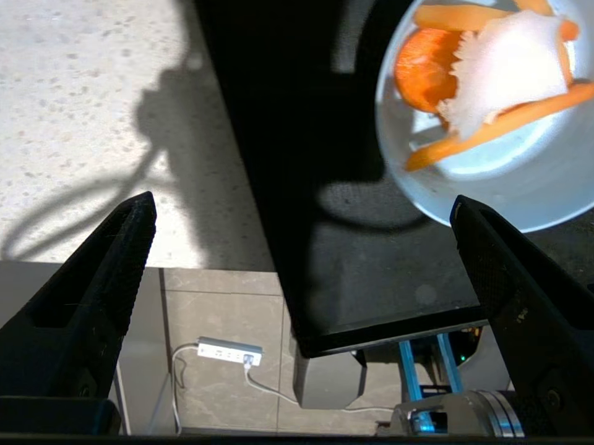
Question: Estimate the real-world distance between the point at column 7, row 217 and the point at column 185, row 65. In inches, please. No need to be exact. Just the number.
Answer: 6

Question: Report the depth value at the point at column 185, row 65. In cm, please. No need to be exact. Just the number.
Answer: 21

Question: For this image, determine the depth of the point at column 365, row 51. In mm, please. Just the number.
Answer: 203

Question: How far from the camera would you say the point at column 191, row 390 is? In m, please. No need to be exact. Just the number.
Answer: 1.42

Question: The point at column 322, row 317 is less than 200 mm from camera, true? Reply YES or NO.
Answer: NO

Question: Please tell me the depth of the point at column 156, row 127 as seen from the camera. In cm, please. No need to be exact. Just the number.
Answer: 22

